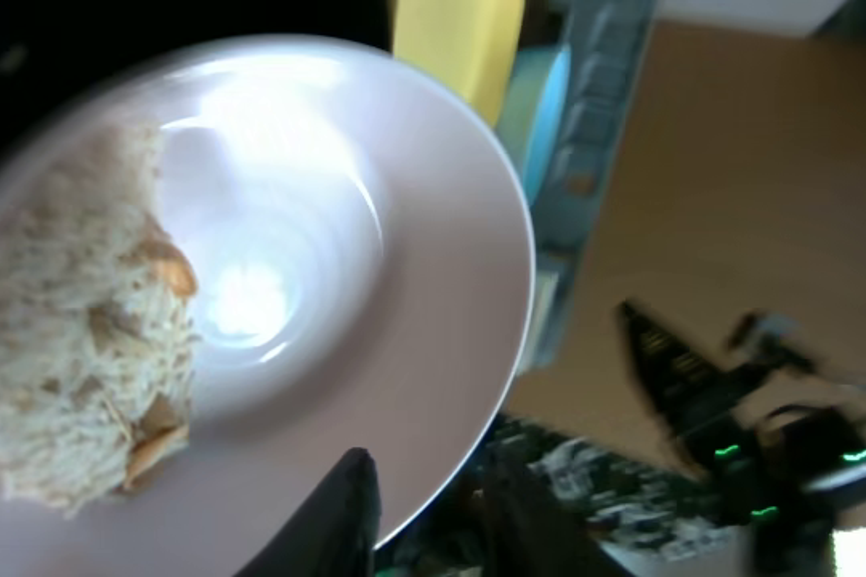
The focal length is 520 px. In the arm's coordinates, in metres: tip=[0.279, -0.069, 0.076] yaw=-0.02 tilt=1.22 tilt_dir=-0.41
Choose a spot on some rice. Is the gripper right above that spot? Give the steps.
Rice: pixel (90, 311)
Going straight down, the gripper lands at: (141, 361)
Error right in the picture ≈ -0.002 m
Error up in the picture ≈ 0.018 m
Picture right, in the arm's axes = (cos(yaw), sin(yaw)) = (cos(-0.02), sin(-0.02)) = (1.000, -0.020)
Picture up, in the arm's axes = (-sin(yaw), cos(yaw)) = (0.020, 1.000)
Move = error right * picture right + error up * picture up = -0.002 * (1.000, -0.020) + 0.018 * (0.020, 1.000) = (-0.002, 0.018) m
Goal = tip + move = (0.279, -0.069) + (-0.002, 0.018) = (0.277, -0.051) m
Length of the move = sqrt((-0.002)^2 + 0.018^2) = 0.018 m
Lined up (within 0.02 m)? 0.018 < 0.02, so yes
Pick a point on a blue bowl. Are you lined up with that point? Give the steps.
Blue bowl: pixel (536, 93)
Going straight down, the gripper lands at: (141, 361)
Error right in the picture ≈ 0.283 m
Error up in the picture ≈ -0.063 m (as if seen from straight overhead; perspective puts the point's pixel above the landing spot)
Picture right, in the arm's axes = (cos(yaw), sin(yaw)) = (cos(-0.02), sin(-0.02)) = (1.000, -0.020)
Picture up, in the arm's axes = (-sin(yaw), cos(yaw)) = (0.020, 1.000)
Move = error right * picture right + error up * picture up = 0.283 * (1.000, -0.020) + (-0.063) * (0.020, 1.000) = (0.282, -0.069) m
Goal = tip + move = (0.279, -0.069) + (0.282, -0.069) = (0.561, -0.138) m
Length of the move = sqrt(0.282^2 + (-0.069)^2) = 0.290 m
Lined up (within 0.02 m)? 0.290 >= 0.02, so no
